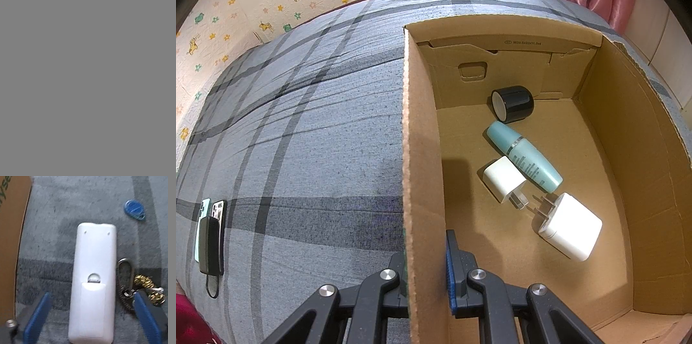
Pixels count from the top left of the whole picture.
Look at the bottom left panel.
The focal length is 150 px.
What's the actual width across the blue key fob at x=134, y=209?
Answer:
3.1cm.
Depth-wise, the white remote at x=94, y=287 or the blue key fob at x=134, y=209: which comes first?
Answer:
The white remote.
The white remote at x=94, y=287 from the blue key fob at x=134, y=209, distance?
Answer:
11.1cm.
